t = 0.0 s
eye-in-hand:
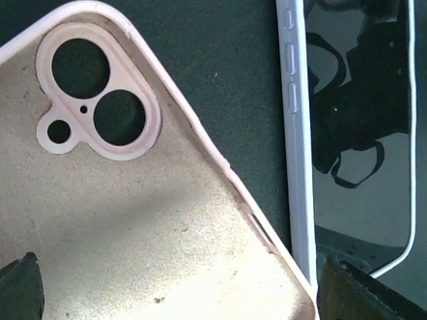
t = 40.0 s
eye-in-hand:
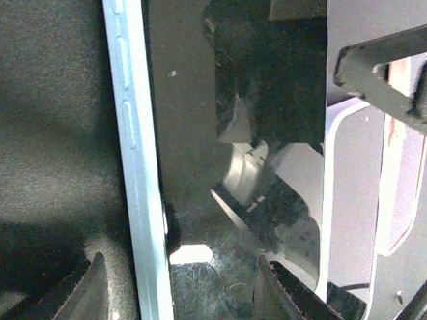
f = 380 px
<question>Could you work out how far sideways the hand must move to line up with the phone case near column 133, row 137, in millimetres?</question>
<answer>Left 11 mm</answer>
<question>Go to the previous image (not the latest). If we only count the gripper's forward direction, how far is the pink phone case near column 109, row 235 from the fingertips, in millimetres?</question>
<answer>20 mm</answer>
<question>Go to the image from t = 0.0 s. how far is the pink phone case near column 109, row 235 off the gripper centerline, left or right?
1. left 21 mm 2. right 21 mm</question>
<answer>1</answer>
